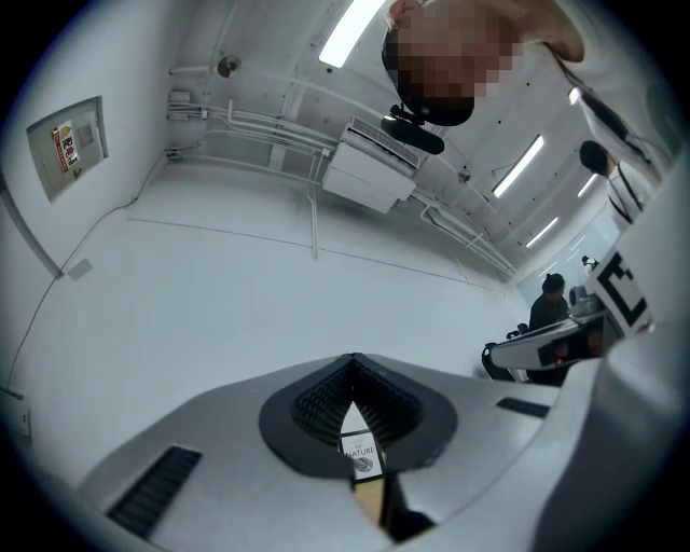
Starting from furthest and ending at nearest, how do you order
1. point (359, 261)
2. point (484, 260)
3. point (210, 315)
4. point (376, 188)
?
point (484, 260) → point (376, 188) → point (359, 261) → point (210, 315)

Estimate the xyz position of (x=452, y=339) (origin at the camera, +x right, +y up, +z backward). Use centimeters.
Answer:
(104.7, -63.4, -138.4)

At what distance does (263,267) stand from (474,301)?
9.063ft

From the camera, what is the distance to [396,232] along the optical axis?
7.074 feet

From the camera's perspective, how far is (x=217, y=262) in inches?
34.33

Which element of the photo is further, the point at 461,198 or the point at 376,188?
the point at 461,198

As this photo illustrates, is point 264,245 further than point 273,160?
No

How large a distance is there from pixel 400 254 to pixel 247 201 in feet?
5.584

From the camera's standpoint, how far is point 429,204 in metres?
1.853

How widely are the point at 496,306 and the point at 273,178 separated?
13.853 ft

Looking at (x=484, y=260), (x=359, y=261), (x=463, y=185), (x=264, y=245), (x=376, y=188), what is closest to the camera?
(x=264, y=245)

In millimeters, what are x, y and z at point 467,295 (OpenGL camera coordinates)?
(1781, -307, -2067)

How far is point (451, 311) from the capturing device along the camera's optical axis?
1650 millimetres

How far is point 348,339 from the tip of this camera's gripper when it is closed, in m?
0.925

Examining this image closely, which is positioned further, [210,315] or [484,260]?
[484,260]

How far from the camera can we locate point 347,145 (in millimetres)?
1278

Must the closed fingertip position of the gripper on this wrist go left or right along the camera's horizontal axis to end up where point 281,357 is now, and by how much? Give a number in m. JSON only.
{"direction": "left", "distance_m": 0.337}

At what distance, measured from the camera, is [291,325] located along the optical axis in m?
0.874

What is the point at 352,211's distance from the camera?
6.424ft

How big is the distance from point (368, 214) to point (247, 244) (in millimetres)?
1583

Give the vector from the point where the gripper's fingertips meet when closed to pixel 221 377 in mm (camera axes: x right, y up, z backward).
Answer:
(-580, -419, -454)

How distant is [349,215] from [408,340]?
1492 millimetres

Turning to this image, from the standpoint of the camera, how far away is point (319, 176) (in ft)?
5.829

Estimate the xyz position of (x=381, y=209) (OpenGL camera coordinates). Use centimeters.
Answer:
(42.3, 79.9, -188.0)

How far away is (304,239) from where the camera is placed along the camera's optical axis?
1.318 metres

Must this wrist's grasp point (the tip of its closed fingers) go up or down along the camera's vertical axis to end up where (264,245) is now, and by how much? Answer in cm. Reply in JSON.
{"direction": "up", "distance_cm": 27.4}

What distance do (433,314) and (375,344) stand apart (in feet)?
2.683
